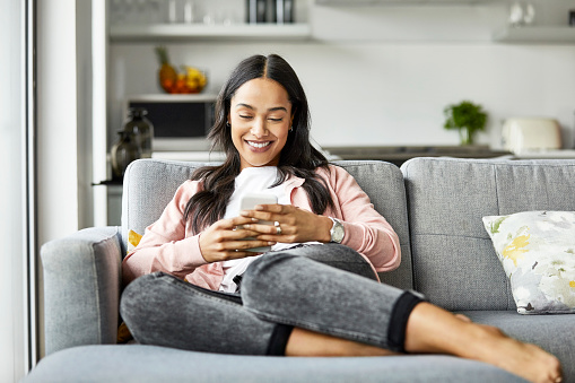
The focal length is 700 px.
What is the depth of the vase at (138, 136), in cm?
336.5
